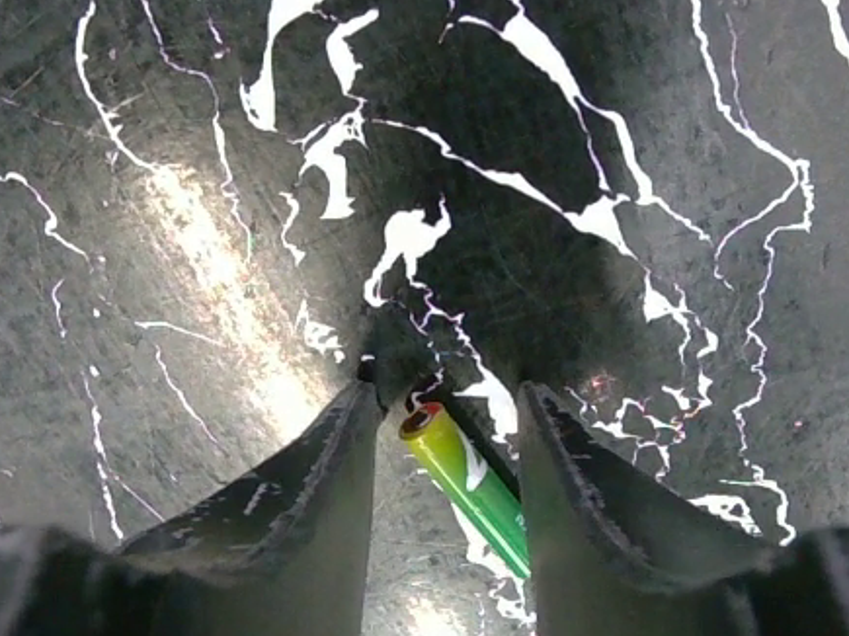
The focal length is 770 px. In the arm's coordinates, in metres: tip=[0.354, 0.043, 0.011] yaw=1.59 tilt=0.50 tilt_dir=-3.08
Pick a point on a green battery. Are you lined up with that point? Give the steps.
Green battery: pixel (432, 434)
Spot straight below the gripper: (449, 399)
Offset right in the picture ≈ -0.004 m
Offset up in the picture ≈ -0.005 m
Picture right, in the arm's axes = (cos(yaw), sin(yaw)) = (cos(1.59), sin(1.59)) = (-0.019, 1.000)
Picture up, in the arm's axes = (-sin(yaw), cos(yaw)) = (-1.000, -0.019)
Move = offset right × picture right + offset up × picture up = -0.004 × (-0.019, 1.000) + (-0.005) × (-1.000, -0.019) = (0.005, -0.004) m
Target = tip + move = (0.354, 0.043) + (0.005, -0.004) = (0.359, 0.039) m
Distance to move = √(0.005² + (-0.004)²) = 0.006 m
Lined up (within 0.02 m)? 0.006 < 0.02, so yes
